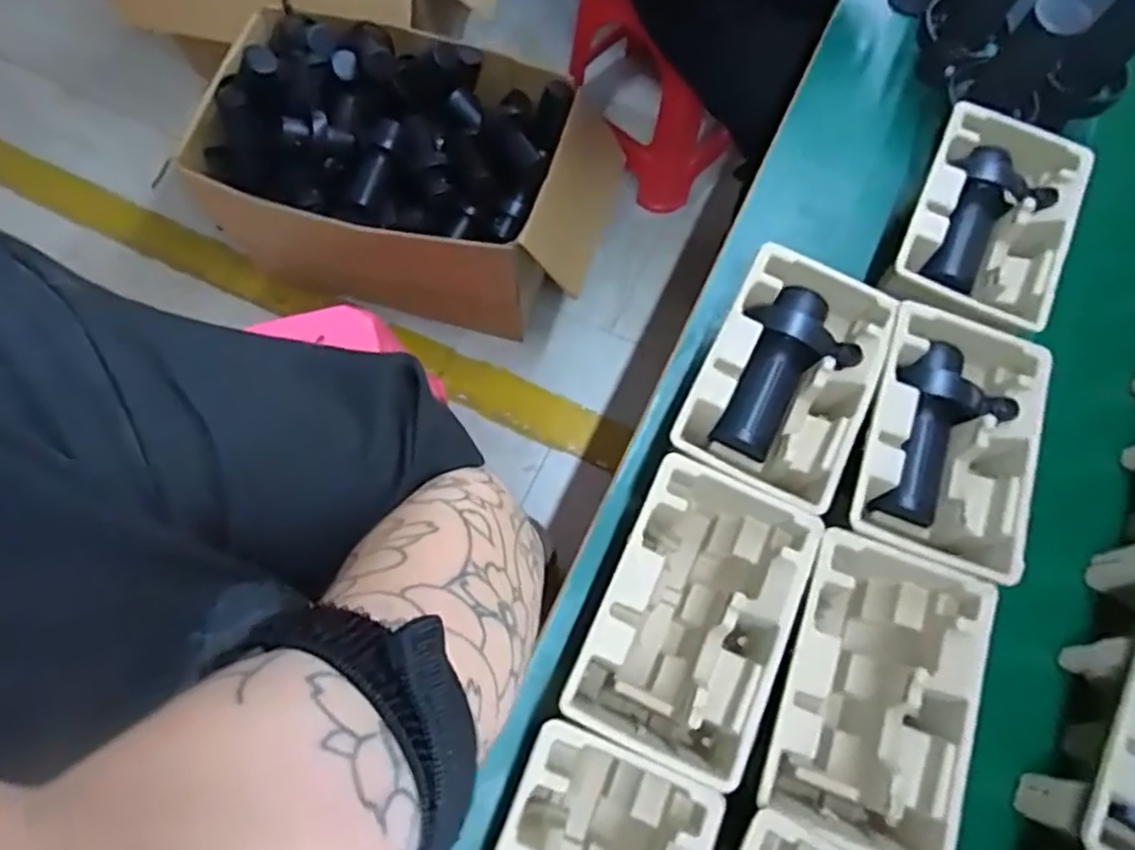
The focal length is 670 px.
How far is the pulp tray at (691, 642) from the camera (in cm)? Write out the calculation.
Endpoints: (757, 490), (644, 754)
True size ≈ 24.5 cm
Apparent size = √((757 - 644)² + (754 - 490)²) = 287 px
Depth = focal length × true size / apparent size = 670 × 24.5 / 287 = 57.2 cm
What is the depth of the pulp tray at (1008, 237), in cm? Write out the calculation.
Endpoints: (1028, 125), (960, 316)
True size ≈ 20.1 cm
Apparent size = √((1028 - 960)² + (316 - 125)²) = 203 px
Depth = focal length × true size / apparent size = 670 × 20.1 / 203 = 66.3 cm
